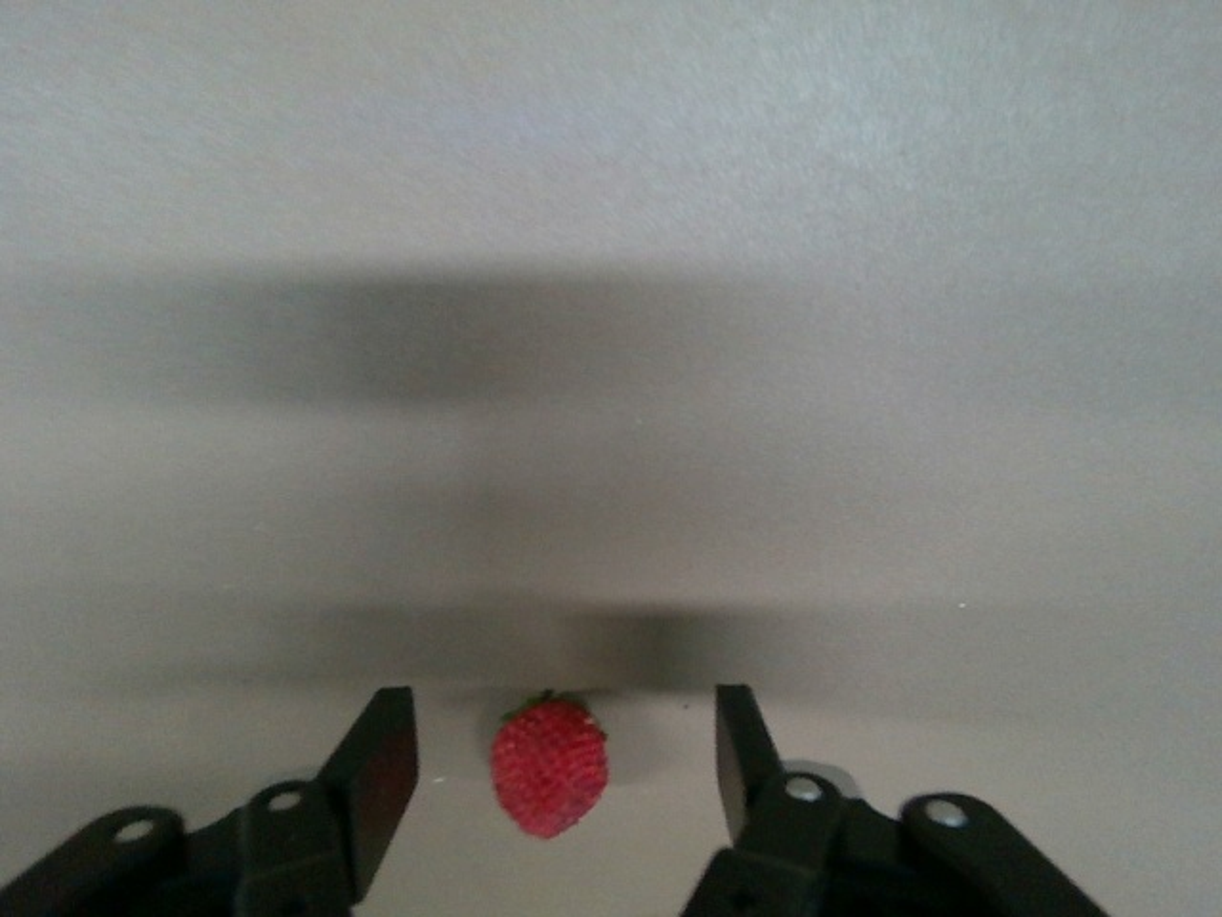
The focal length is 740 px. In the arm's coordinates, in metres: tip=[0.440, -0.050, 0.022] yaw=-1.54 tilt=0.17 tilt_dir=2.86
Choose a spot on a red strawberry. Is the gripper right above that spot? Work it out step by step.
Red strawberry: pixel (548, 746)
Going straight down, the gripper lands at: (580, 652)
Error right in the picture ≈ -0.008 m
Error up in the picture ≈ -0.020 m
Picture right, in the arm's axes = (cos(yaw), sin(yaw)) = (cos(-1.54), sin(-1.54)) = (0.031, -1.000)
Picture up, in the arm's axes = (-sin(yaw), cos(yaw)) = (1.000, 0.031)
Move = error right × picture right + error up × picture up = -0.008 × (0.031, -1.000) + (-0.020) × (1.000, 0.031) = (-0.020, 0.007) m
Target = tip + move = (0.440, -0.050) + (-0.020, 0.007) = (0.420, -0.043) m
Length of the move = √((-0.020)² + 0.007²) = 0.021 m
Lined up (within 0.02 m)? 0.021 ≥ 0.02, so no
